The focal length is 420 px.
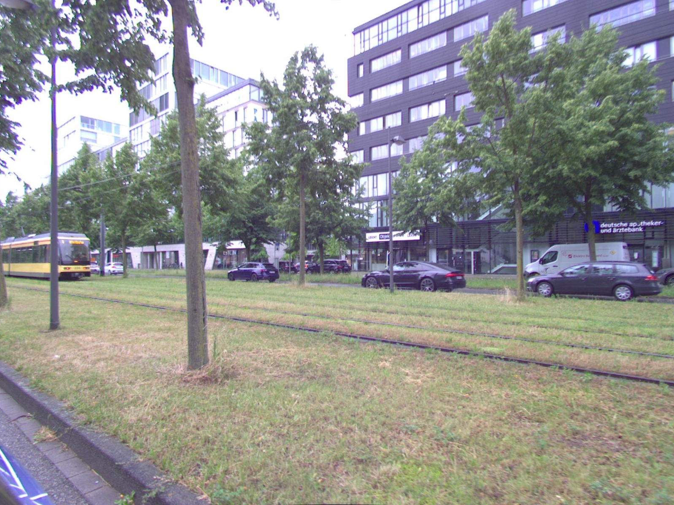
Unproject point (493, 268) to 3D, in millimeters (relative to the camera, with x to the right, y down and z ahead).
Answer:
(15581, 1585, 41907)

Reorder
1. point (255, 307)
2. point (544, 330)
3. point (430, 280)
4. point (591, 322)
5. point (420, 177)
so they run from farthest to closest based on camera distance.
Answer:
point (420, 177) → point (430, 280) → point (255, 307) → point (591, 322) → point (544, 330)

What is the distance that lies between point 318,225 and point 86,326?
23.0 meters

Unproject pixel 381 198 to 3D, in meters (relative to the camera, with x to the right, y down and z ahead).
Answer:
(5.02, -5.88, 47.25)

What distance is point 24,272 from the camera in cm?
3256

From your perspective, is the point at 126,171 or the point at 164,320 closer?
the point at 164,320

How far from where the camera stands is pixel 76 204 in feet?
123

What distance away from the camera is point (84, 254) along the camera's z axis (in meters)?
31.1

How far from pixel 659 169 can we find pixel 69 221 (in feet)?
152

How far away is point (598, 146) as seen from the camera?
12027 millimetres

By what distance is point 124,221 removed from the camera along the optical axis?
103 ft

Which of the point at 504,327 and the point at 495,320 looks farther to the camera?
the point at 495,320

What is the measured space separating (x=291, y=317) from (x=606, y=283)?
501 inches

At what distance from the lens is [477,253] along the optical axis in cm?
4026

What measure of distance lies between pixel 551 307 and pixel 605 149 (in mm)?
4554

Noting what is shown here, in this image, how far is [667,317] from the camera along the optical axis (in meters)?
9.70

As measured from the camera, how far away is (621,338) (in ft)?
23.1

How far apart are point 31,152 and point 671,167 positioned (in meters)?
28.3

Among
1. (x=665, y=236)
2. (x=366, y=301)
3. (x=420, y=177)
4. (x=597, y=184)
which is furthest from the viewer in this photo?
(x=665, y=236)

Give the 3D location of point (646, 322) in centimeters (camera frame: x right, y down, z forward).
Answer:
(674, 147, 914)

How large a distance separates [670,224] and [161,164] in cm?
3509

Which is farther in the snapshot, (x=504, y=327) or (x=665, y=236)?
(x=665, y=236)

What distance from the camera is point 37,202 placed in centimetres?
4518
